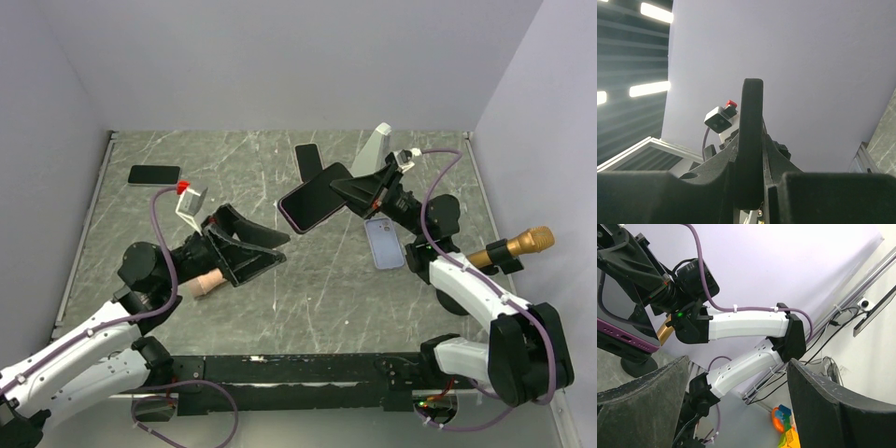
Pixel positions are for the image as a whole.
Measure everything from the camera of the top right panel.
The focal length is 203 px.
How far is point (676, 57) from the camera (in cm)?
86.6
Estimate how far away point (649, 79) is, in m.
2.643
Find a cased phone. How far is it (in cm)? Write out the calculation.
Location: (750, 136)
Endpoints: (749, 78), (749, 210)
Apparent size = 210 - 78 = 132 px
Physical size: about 7.3 cm
Distance from the camera = focal length * physical size / apparent size = 203 * 7.3 / 132 = 11.2 cm
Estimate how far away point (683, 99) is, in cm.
91.0
